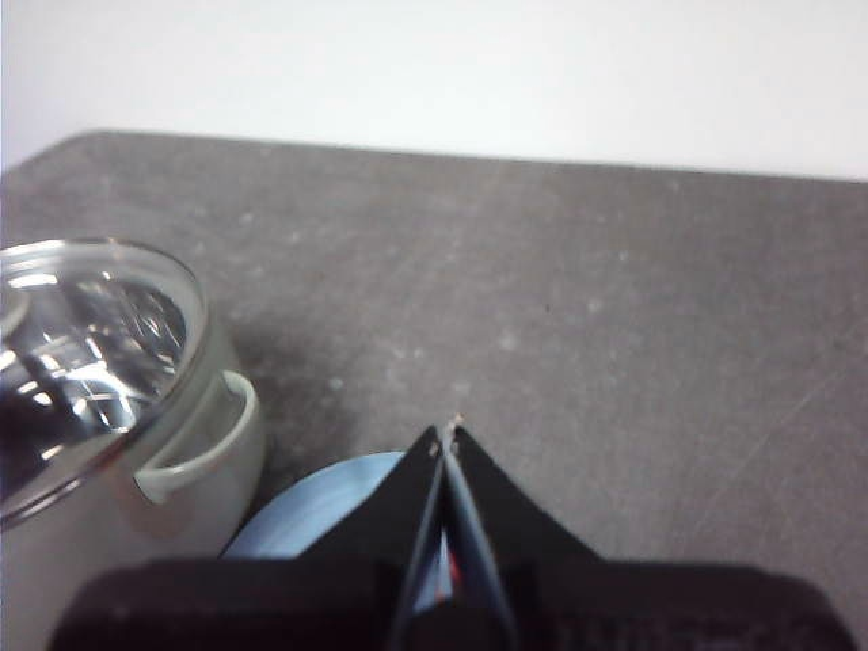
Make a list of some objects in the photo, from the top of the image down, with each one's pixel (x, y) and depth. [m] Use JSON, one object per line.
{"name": "white pot with glass lid", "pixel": [130, 431], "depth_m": 0.284}
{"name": "blue plate", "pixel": [300, 514], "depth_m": 0.383}

